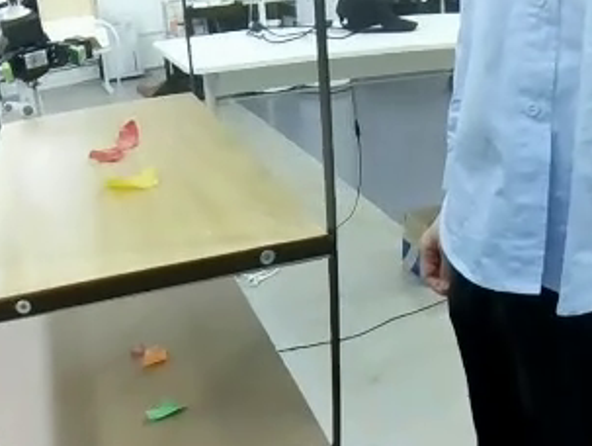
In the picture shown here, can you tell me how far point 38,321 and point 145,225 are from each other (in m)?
0.31

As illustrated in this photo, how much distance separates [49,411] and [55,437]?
0.118 feet

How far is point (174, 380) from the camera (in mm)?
530

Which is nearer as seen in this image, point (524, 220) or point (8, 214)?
point (8, 214)

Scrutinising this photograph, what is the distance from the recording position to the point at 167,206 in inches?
16.50

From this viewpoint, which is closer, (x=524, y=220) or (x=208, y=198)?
(x=208, y=198)

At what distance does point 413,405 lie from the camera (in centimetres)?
169.2

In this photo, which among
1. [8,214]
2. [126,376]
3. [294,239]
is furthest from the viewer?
[126,376]

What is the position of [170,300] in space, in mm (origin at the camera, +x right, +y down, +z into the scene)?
(-116, 71, 656)

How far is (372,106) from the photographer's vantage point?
2.69m

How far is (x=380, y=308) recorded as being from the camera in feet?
7.00

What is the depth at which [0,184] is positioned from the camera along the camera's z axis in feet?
1.69

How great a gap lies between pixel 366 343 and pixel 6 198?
1579 mm

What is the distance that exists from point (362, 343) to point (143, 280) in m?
1.66

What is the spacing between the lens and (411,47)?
204.6 cm

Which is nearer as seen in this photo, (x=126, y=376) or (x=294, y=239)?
(x=294, y=239)

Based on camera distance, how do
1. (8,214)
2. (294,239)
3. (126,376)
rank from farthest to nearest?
(126,376) > (8,214) > (294,239)

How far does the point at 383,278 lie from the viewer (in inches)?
90.78

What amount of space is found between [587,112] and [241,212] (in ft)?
0.97

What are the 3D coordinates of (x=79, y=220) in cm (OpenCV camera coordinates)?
(-13.0, -0.3, 41.8)

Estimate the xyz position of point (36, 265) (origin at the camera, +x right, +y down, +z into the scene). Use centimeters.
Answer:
(-14.0, 2.1, 36.8)

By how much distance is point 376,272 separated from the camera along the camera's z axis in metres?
2.35

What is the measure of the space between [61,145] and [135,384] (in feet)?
0.71
